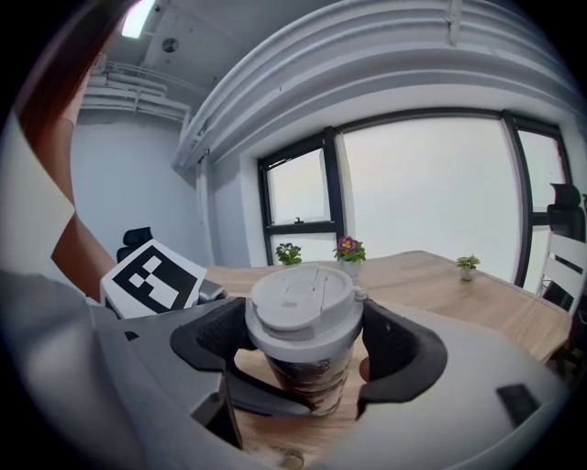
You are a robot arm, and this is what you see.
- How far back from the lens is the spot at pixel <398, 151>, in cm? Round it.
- 88 centimeters
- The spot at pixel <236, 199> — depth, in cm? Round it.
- 151 centimeters
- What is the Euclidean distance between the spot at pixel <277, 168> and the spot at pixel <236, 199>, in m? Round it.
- 0.61 meters
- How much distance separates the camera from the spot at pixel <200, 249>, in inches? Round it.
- 74 inches
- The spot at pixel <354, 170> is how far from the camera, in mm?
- 1113 millimeters
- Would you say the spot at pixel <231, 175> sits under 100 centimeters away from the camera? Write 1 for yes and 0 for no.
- 0
